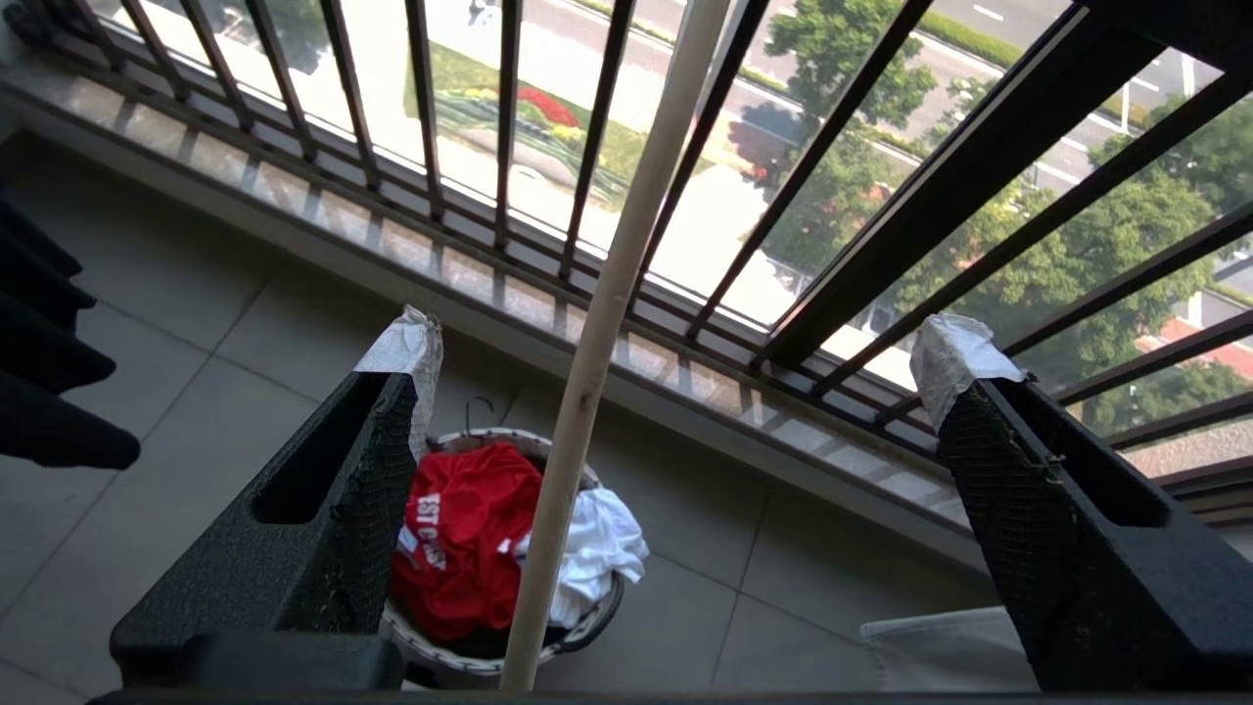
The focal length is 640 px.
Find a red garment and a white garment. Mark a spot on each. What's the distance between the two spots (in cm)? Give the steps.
Red garment: at (476, 486), depth ≈ 93.0 cm
White garment: at (607, 546), depth ≈ 92.9 cm
Offset in the image plane ≈ 21.0 cm
Depth offset = 93.0 − 92.9 = 0.1 cm
Distance = √(offset in the image plane² + depth offset²) = √(21.0² + 0.1²) = 21.0 cm
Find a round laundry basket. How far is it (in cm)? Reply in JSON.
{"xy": [419, 652], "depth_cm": 87.3}
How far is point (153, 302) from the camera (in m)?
1.297
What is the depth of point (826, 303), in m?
0.943
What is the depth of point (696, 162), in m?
0.806
